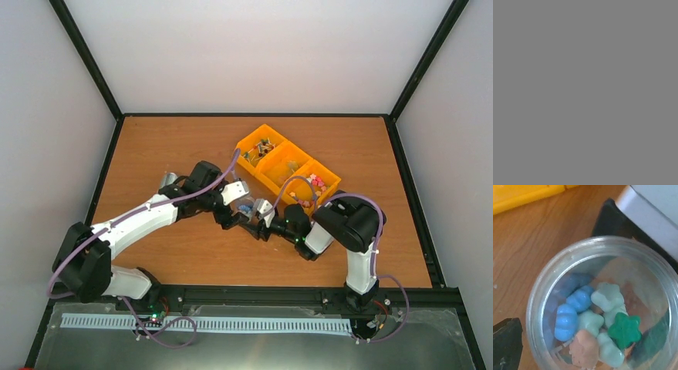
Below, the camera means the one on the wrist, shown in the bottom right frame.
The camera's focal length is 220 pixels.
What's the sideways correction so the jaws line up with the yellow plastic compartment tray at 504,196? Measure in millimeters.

left 110

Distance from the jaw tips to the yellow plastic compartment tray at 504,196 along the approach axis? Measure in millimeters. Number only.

148

